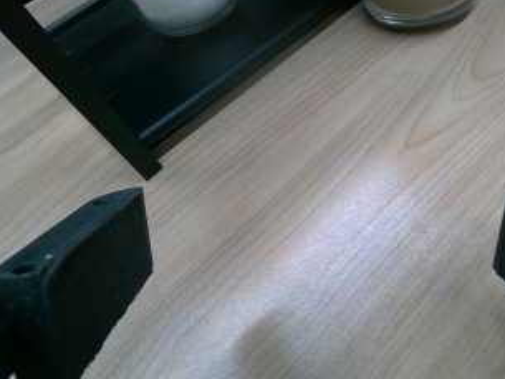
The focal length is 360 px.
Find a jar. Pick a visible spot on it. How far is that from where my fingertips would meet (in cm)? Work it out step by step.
Where the fingertips would meet: pixel (315, 204), depth ≈ 11.4 cm
Jar: pixel (408, 4), depth ≈ 16.7 cm
Ahead = object depth - fingertip depth = 16.7 - 11.4 = 5.3 cm
Right of the fingertips ≈ 4.8 cm
Down from the fingertips ≈ -9.0 cm
Distance = √(ahead² + right² + down²) = √(5.3² + 4.8² + (-9.0)²) = 11.5 cm
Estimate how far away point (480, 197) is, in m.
0.119
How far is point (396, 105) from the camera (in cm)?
15.4
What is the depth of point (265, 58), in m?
0.184
